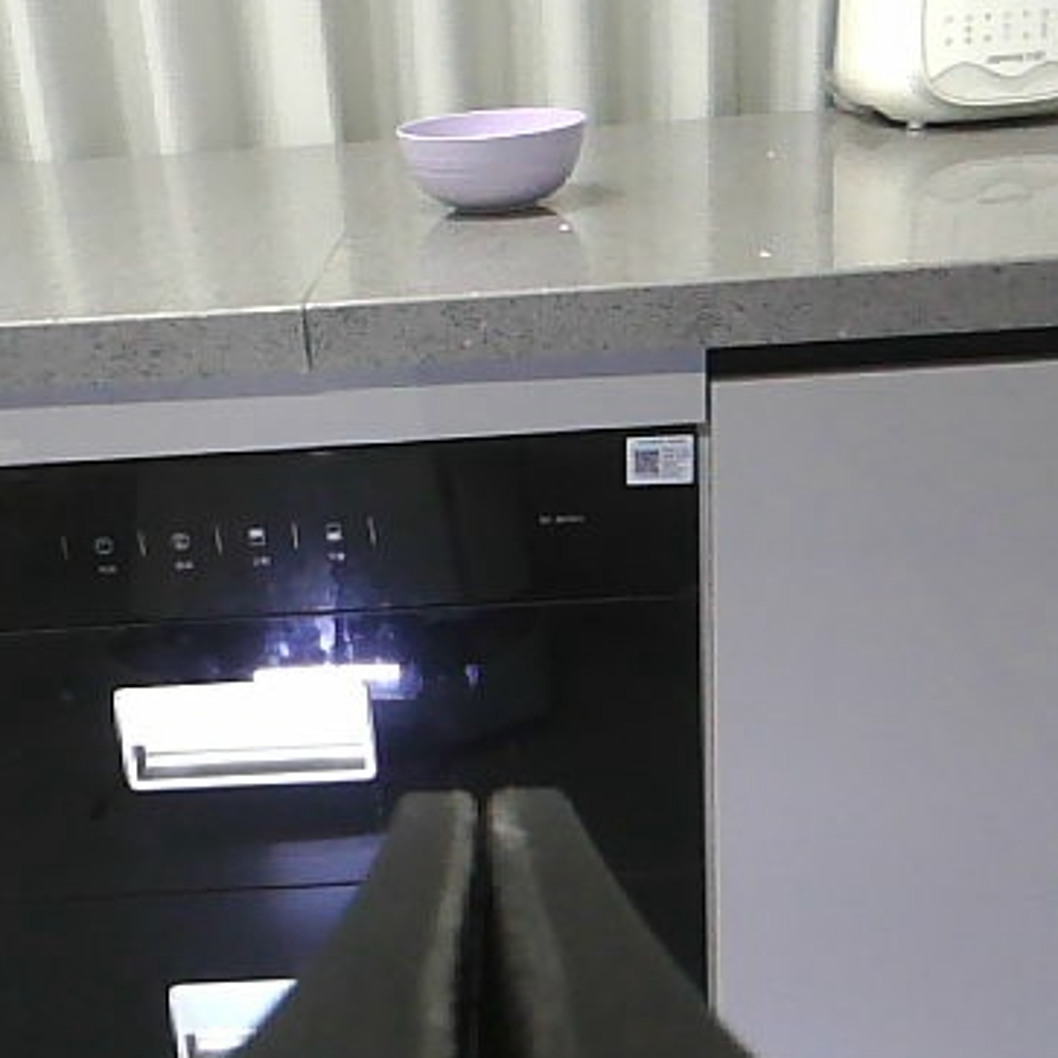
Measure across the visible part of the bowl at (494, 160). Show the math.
Physical size ≈ 11.5 cm
Opposite edges: (406, 160), (575, 160)
Apparent size = 575 − 406 = 169 px
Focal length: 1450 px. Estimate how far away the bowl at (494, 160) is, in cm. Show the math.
Depth = focal length × physical size / apparent size = 1450 × 11.5 / 169 = 98.7 cm
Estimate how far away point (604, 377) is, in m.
0.828
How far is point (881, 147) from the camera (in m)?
1.144
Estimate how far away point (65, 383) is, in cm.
82.4
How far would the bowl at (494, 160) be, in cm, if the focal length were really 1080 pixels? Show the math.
Depth = focal length × physical size / apparent size = 1080 × 11.5 / 169 = 73.5 cm
